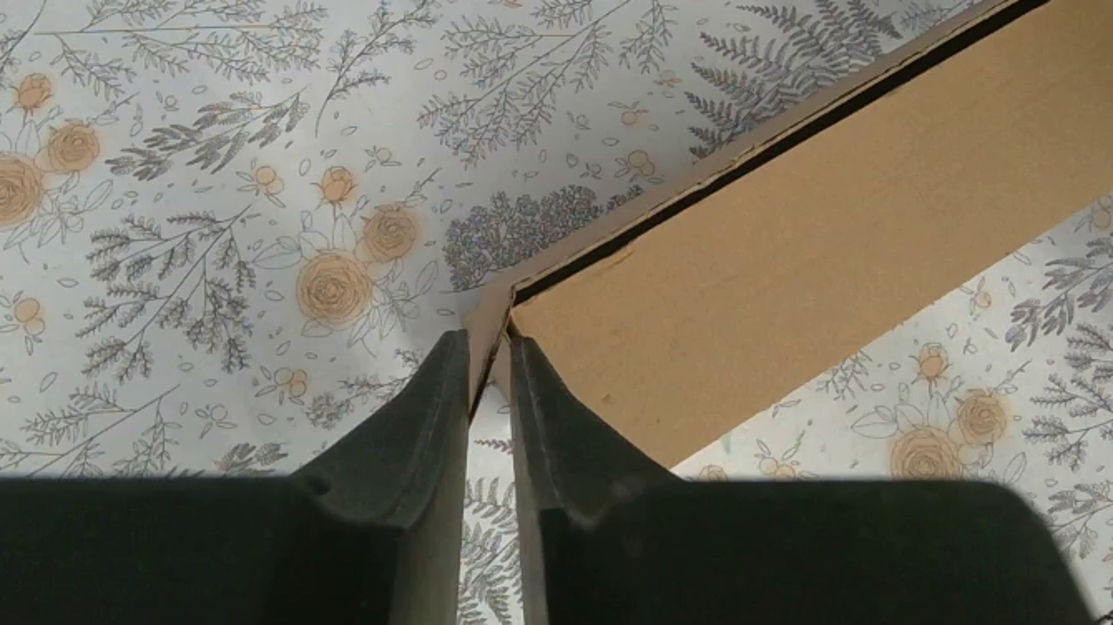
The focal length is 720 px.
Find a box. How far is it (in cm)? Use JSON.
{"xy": [698, 303], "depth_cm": 19.3}
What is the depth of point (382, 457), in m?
0.08
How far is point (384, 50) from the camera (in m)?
0.40
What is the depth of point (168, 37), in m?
0.39
